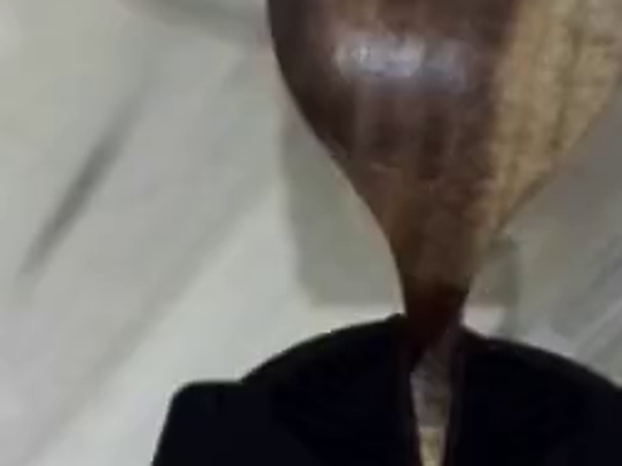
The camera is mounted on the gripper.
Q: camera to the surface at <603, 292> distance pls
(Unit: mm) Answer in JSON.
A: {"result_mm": 225}
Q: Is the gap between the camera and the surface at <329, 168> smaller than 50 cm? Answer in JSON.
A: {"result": true}
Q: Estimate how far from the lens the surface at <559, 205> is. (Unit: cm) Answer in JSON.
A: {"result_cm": 21.5}
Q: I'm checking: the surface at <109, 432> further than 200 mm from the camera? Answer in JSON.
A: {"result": true}
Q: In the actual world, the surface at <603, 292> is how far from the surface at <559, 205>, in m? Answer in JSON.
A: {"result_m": 0.028}
